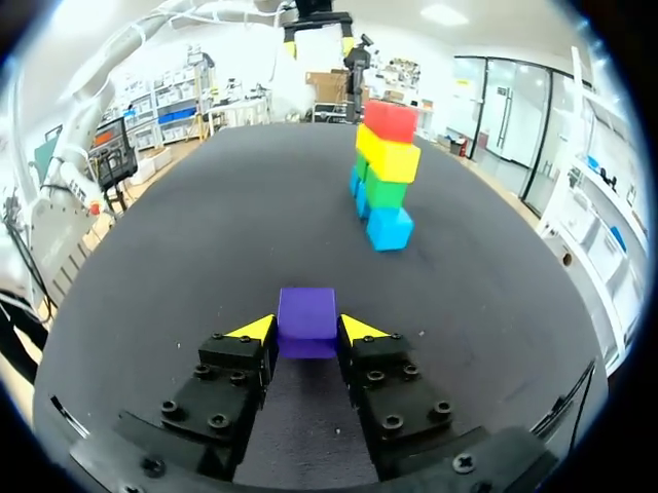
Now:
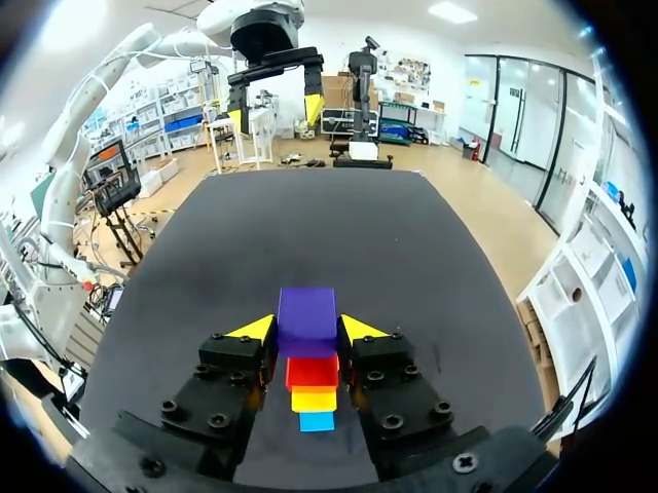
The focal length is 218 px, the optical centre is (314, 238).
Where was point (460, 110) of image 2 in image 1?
[447, 109]
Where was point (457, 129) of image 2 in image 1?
[444, 129]
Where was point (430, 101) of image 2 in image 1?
[419, 99]
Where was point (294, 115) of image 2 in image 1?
[287, 109]
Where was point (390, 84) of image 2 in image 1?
[380, 82]
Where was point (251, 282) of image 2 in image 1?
[291, 167]
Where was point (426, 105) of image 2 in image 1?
[415, 103]
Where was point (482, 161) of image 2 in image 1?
[469, 157]
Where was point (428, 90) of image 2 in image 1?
[417, 89]
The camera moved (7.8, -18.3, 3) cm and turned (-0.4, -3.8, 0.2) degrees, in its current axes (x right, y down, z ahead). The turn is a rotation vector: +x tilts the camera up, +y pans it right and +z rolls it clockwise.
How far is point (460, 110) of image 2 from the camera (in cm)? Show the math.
Match in image 1: (447, 109)
Lens distortion: too large to triangulate
Depth by eye: about 346.5 cm
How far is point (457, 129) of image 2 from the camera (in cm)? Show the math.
Match in image 1: (444, 129)
Lens distortion: too large to triangulate
Depth by eye: about 375.7 cm
